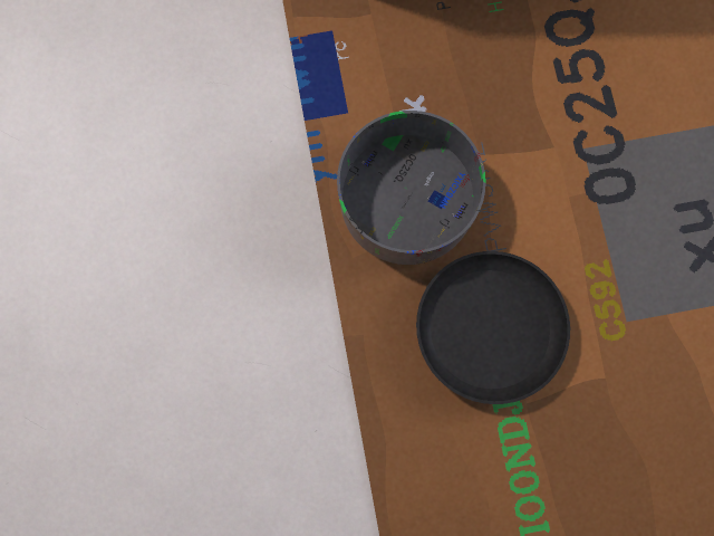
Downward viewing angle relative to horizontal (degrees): 78
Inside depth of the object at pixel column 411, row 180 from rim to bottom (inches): 1.1
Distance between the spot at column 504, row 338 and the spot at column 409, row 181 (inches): 3.7
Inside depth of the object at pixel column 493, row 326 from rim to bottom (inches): 0.4
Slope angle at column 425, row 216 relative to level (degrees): 0
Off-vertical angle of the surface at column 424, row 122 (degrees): 1
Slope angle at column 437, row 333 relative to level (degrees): 0
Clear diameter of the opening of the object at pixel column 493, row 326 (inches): 2.8
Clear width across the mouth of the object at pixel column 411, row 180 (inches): 2.7
